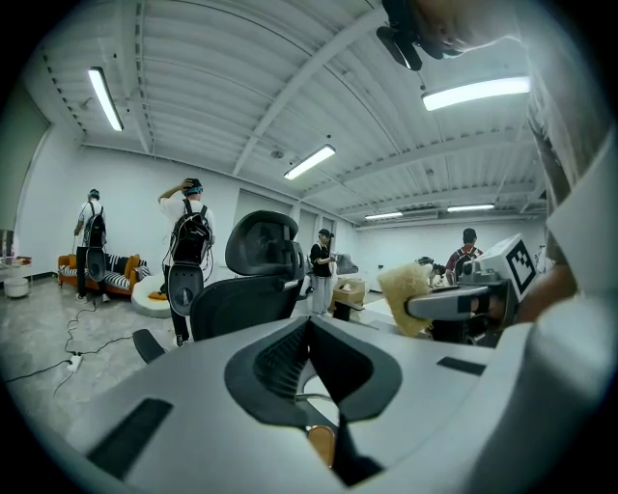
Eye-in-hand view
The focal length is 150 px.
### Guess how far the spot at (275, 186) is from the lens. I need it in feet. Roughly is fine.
The spot at (275, 186) sits about 11 ft away.

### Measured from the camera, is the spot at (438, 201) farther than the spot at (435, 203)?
no

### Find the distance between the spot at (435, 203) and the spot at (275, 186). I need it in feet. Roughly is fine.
My estimate is 14 ft.

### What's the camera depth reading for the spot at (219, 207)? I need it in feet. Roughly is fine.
About 9 ft.

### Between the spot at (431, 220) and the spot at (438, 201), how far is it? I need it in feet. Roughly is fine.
It's about 3 ft.

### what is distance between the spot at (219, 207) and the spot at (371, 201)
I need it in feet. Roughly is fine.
My estimate is 13 ft.

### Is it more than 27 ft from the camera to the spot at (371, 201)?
no

